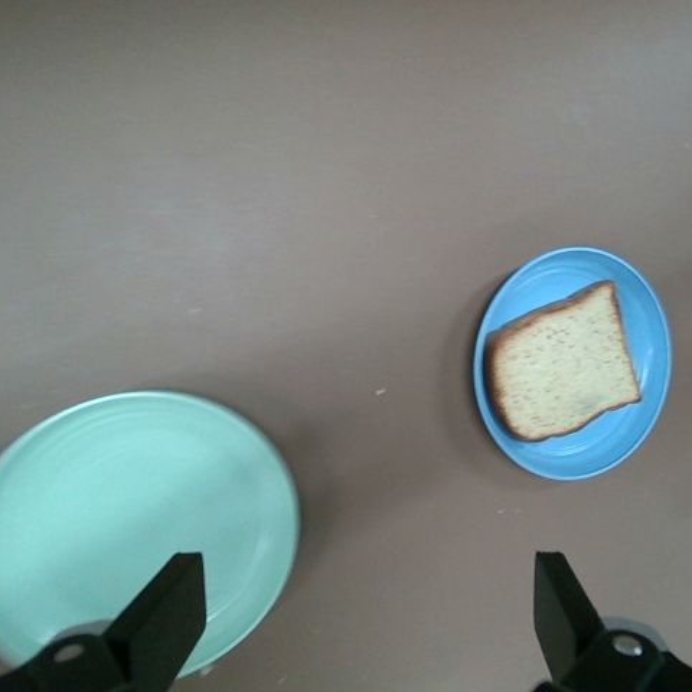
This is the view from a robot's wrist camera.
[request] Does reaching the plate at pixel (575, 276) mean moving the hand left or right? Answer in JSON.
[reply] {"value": "right"}
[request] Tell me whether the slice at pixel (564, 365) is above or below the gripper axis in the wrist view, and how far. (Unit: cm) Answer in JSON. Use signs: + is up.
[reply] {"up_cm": 2.4}
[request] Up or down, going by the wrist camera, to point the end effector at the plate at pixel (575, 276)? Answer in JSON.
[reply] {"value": "up"}
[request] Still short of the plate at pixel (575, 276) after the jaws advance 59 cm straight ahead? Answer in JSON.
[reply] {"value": false}
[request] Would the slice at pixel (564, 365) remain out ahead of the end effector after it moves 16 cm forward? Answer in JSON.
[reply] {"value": true}
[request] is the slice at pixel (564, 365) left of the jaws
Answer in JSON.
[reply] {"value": false}
